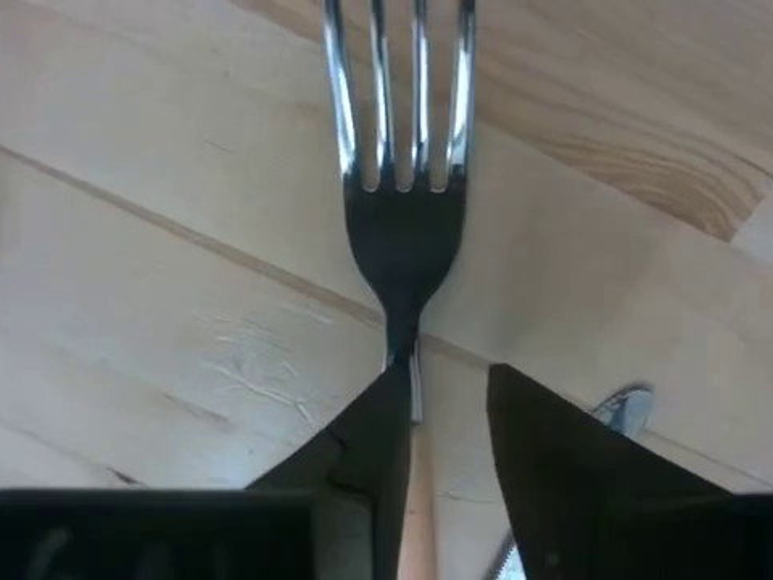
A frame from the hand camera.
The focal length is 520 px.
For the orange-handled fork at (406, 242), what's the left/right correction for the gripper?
left 9 mm

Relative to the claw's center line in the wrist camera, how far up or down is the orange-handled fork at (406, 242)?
up 30 mm

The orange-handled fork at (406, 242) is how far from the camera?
100 mm

